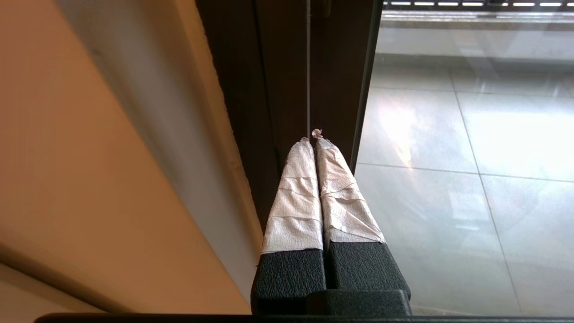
> Which of these is closer to the viewer: the surface at column 15, row 309 or the surface at column 471, row 50?
surface at column 15, row 309
> How far back from the lens is the surface at column 541, row 259? [millimetres] Roughly is fine. Number only.
1071
> the depth at the surface at column 420, row 112? [millimetres] Roughly is fine. Number only.
1659
> Depth estimate for the surface at column 539, row 228, please. [millimetres] Roughly is fine. Number only.
1155
